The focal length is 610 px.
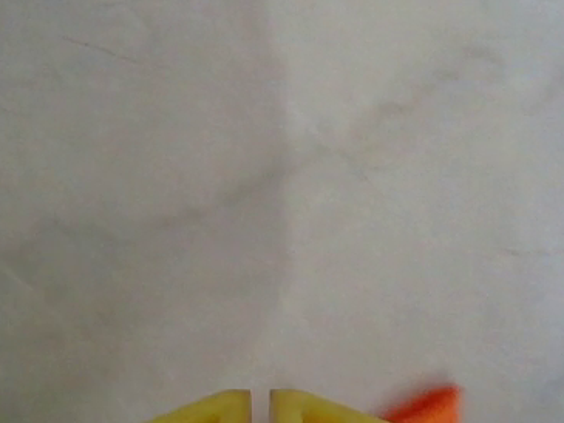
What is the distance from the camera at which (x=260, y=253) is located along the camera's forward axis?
0.12m

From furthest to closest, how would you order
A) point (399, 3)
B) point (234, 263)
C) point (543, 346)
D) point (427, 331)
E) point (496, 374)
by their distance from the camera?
point (543, 346)
point (496, 374)
point (427, 331)
point (399, 3)
point (234, 263)

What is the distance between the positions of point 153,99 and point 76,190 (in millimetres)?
20

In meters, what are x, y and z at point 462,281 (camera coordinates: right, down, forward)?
(0.051, 0.020, 0.174)

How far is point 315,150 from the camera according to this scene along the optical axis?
128 mm

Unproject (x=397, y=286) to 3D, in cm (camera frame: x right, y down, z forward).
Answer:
(2.9, 1.9, 15.3)

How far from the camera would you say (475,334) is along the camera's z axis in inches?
7.15

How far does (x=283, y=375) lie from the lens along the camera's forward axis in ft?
0.42

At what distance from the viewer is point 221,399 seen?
8.6cm

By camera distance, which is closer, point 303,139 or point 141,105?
point 141,105

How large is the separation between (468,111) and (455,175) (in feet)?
0.06

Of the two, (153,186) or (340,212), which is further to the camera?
(340,212)

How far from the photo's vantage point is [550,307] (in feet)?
0.71

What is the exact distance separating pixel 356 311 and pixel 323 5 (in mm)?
69

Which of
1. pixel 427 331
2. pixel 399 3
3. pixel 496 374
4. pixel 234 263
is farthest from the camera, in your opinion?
pixel 496 374

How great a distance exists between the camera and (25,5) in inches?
3.33

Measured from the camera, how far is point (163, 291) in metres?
0.11

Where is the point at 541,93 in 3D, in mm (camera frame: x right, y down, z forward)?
(83, -38, 197)

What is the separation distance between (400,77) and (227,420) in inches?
3.78

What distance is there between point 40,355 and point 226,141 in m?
0.05

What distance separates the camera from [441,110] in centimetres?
15.9

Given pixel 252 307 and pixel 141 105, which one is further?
pixel 252 307
